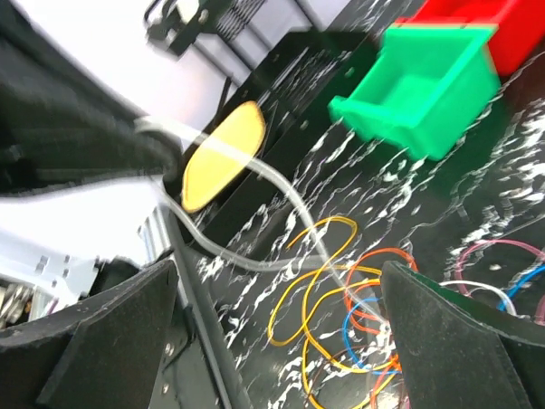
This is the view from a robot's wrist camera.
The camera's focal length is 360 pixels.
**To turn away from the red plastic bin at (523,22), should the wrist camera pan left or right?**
left

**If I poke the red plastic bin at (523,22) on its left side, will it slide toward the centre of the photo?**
no

